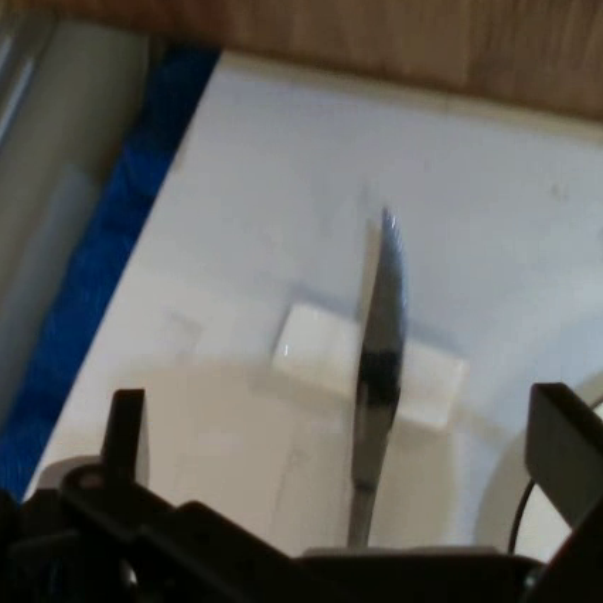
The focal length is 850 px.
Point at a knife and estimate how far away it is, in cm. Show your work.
Location: (378, 347)
Edge pixels: (368, 538), (390, 216)
Size in pixels = √((390 - 368)² + (538 - 216)²) = 323 px
Real size ≈ 13.6 cm
Distance from the camera = focal length × real size / size in pixels = 850 × 13.6 / 323 = 35.8 cm
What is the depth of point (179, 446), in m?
0.386
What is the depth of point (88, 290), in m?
0.599
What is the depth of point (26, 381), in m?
0.636
